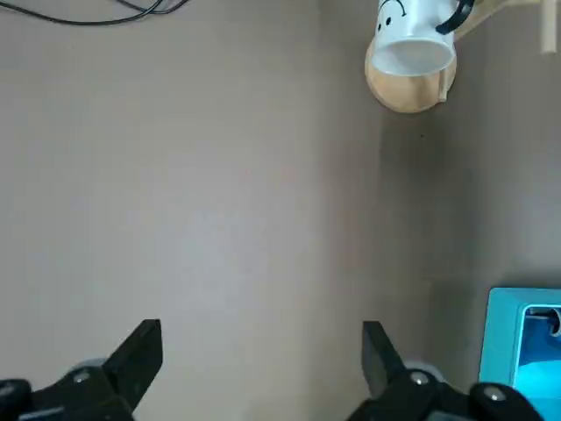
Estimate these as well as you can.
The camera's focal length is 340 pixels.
Q: Sideways and up-down adjustment to point the claw at the mug (m)? Return JSON. Positive means right and down.
A: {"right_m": 0.147, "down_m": -0.213}
Q: Report the distance the mug lies ahead of the fingertips along the gripper's heading. Give it in m. Return JSON.
A: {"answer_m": 0.240}
